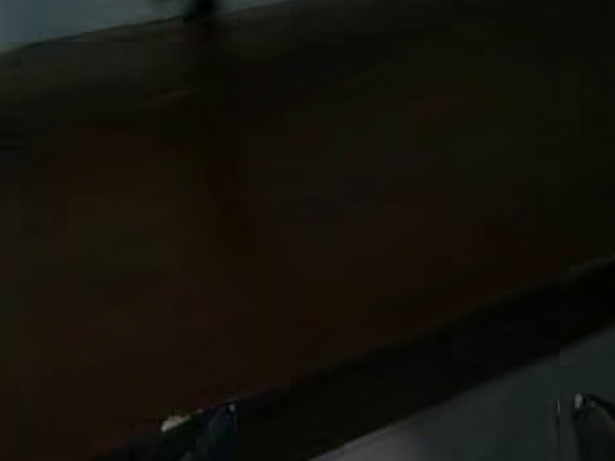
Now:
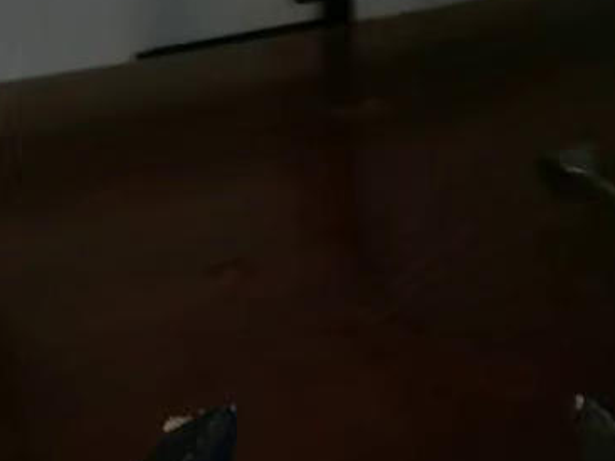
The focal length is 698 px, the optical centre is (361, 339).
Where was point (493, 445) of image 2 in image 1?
[256, 320]
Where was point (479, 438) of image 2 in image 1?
[247, 316]
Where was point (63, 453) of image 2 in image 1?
out of view
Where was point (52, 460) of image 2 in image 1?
out of view
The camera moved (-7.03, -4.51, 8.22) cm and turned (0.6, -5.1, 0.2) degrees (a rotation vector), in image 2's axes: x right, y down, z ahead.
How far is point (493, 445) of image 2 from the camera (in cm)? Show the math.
Same point in image 1: (256, 320)
Lens distortion: small
Corrected for the turn = (256, 320) rotated by (-0.6, 5.1, -0.2) degrees = (319, 328)
Parallax in x = 319 - 493 = -174 px
Pixels from centre = 319 - 361 = -42 px
Depth = (focal length × move right - pixels from centre × move ahead) / parallax = (698 × (-7.03) - (-42) × 8.22) / (-174) = (-4906.94 - (-345.24)) / (-174) = -4561.7 / (-174) = 26.2 cm
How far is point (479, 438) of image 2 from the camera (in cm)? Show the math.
Same point in image 1: (247, 316)
Lens distortion: small
Corrected for the turn = (247, 316) rotated by (-0.6, 5.1, -0.2) degrees = (310, 324)
Parallax in x = 310 - 479 = -169 px
Pixels from centre = 310 - 361 = -51 px
Depth = (focal length × move right - pixels from centre × move ahead) / parallax = (698 × (-7.03) - (-51) × 8.22) / (-169) = (-4906.94 - (-419.22)) / (-169) = -4487.72 / (-169) = 26.6 cm
